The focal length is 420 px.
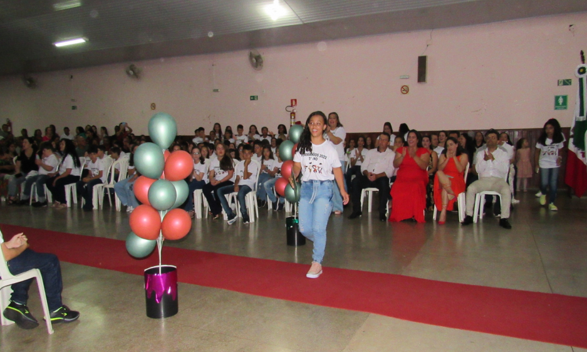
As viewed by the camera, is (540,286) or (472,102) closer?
(540,286)

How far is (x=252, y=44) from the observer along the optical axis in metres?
10.7

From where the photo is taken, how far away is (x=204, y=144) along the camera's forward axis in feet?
25.1

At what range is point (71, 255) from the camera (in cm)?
446

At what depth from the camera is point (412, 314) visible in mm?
2791

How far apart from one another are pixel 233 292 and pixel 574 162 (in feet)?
23.5

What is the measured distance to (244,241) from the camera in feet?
16.2

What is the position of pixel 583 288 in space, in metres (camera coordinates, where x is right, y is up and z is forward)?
(2.25, -0.87, 3.26)

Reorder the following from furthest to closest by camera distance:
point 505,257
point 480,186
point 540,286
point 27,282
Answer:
point 480,186 → point 505,257 → point 540,286 → point 27,282

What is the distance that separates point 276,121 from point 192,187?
15.8ft

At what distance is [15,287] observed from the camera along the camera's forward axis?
8.79 ft

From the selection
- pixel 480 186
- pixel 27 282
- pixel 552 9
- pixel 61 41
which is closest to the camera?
pixel 27 282

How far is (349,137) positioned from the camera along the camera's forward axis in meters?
10.3

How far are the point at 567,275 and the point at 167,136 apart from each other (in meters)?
3.47

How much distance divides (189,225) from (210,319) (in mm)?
681

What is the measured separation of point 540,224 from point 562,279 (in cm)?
237

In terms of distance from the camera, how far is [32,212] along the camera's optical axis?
7516 millimetres

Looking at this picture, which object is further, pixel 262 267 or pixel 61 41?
pixel 61 41

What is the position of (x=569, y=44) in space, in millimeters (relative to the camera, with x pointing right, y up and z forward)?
(5400, 2572, 8241)

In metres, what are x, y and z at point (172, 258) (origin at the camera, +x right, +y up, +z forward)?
(-1.23, -0.84, 4.25)

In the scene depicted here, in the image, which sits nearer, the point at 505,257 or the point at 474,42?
the point at 505,257

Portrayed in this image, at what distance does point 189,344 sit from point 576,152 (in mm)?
6170

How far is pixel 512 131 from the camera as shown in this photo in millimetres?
8827
